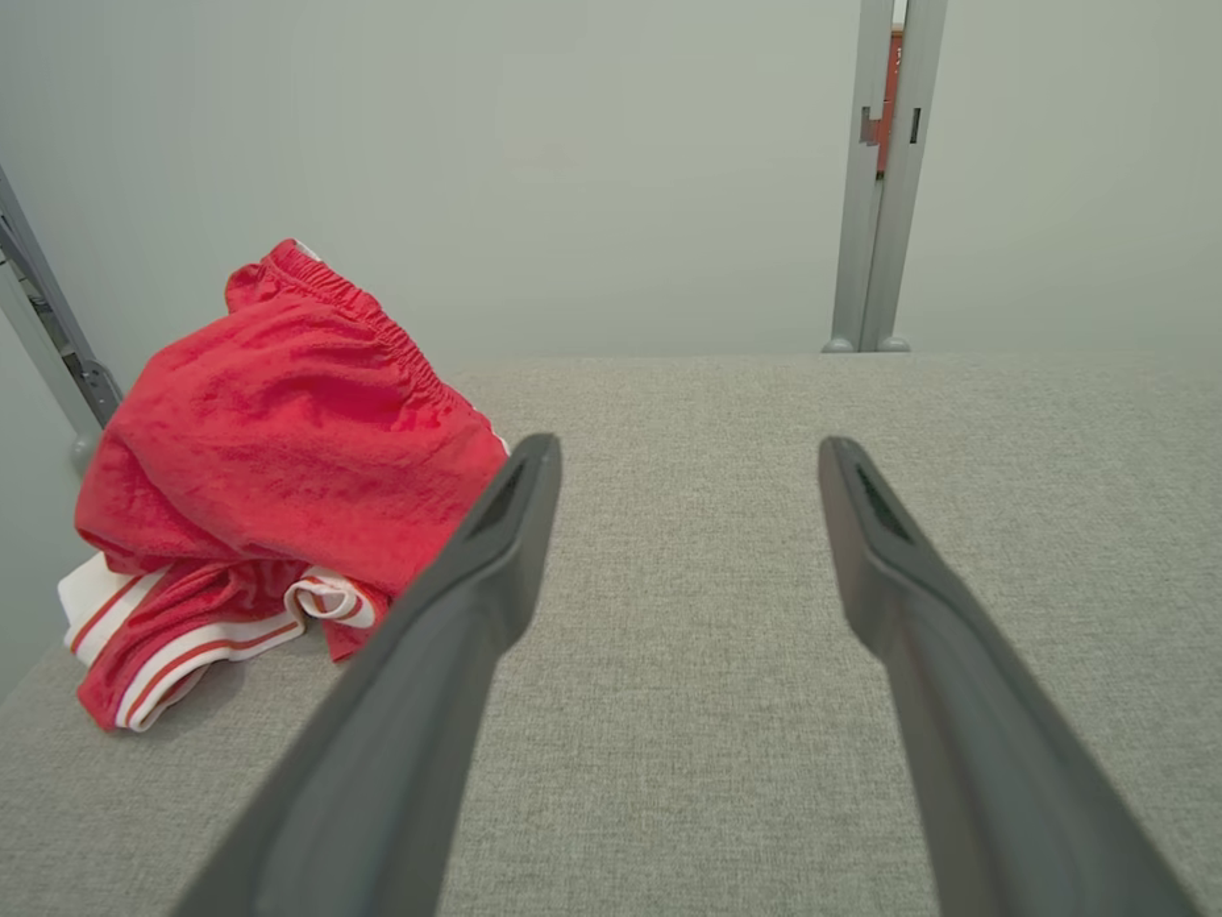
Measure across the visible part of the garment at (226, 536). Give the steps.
Actual size ≈ 19.6 cm
Edge pixels: (85, 707), (400, 328)
Size in the image = √((400 − 85)² + (707 − 328)²) = 493 px
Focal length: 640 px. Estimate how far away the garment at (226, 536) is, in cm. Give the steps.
Distance from the camera = focal length × actual size ÷ size in the image = 640 × 19.6 ÷ 493 = 25.4 cm
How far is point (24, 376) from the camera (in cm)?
58.4
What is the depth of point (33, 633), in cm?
59.2
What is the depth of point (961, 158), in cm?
67.8
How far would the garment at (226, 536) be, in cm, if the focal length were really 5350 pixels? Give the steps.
Distance from the camera = focal length × actual size ÷ size in the image = 5350 × 19.6 ÷ 493 = 212.7 cm
